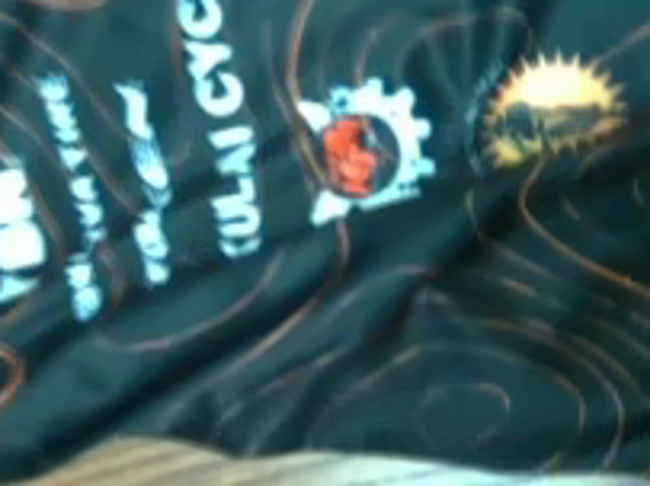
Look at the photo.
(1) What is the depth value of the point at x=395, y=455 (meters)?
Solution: I'd estimate 0.340 m.
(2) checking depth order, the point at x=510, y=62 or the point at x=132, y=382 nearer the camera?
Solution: The point at x=510, y=62 is in front.
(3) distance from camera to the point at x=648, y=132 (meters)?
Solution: 0.303 m or so.
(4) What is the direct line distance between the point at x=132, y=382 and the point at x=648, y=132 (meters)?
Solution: Estimated: 0.180 m.
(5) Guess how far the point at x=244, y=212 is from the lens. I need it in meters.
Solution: Approximately 0.330 m.
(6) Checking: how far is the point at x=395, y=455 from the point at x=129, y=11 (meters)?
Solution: They're about 0.165 m apart.
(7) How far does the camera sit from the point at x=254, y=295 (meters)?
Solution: That's 0.336 m.
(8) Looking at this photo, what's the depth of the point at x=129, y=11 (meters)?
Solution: Looks like 0.322 m.
